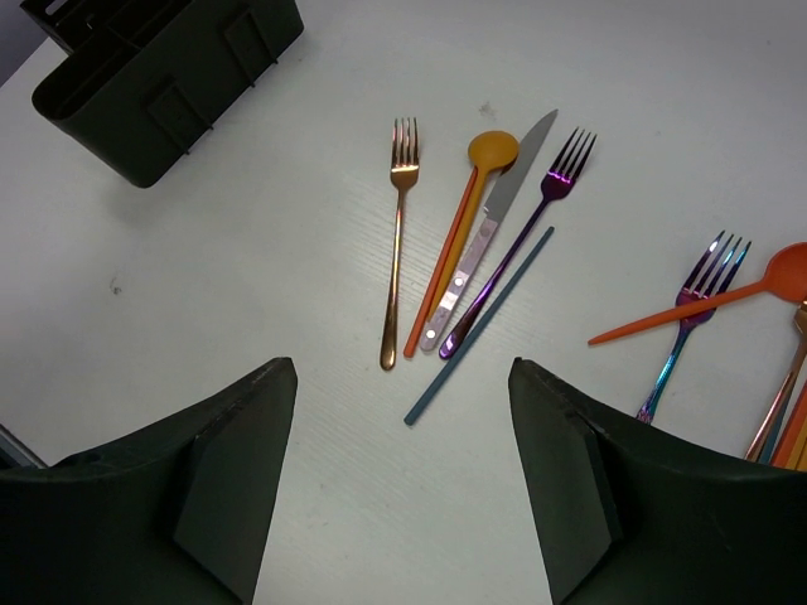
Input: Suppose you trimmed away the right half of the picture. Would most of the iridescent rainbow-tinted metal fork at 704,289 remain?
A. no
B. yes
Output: A
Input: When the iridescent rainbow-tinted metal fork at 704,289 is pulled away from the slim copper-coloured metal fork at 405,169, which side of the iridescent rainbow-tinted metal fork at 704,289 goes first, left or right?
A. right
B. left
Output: A
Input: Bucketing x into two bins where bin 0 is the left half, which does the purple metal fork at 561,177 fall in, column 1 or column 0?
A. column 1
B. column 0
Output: A
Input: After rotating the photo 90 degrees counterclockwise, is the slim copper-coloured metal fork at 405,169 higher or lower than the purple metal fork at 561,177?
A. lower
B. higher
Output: A
